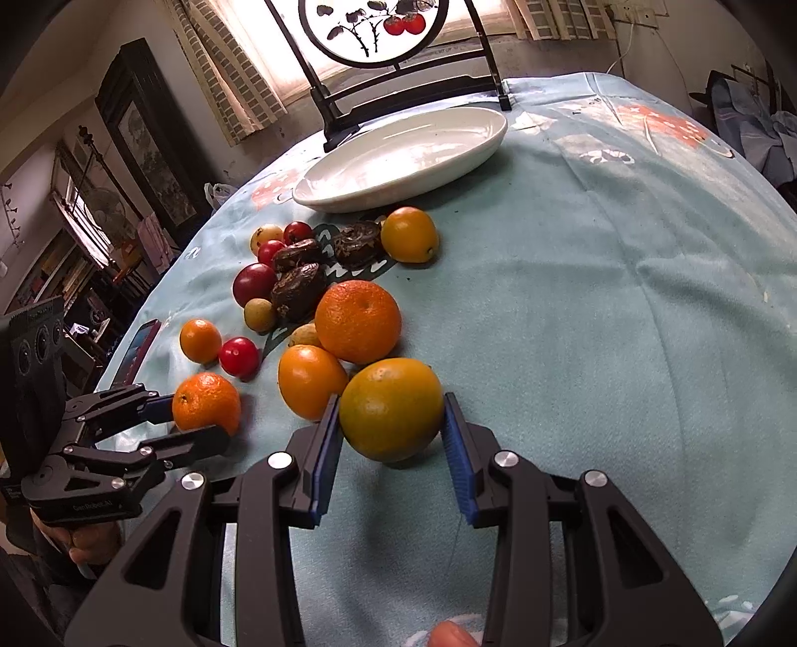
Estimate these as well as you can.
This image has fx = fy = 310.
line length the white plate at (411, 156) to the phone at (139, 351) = 44.6 centimeters
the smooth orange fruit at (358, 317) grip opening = 4.5 centimeters
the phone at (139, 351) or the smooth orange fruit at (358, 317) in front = The smooth orange fruit
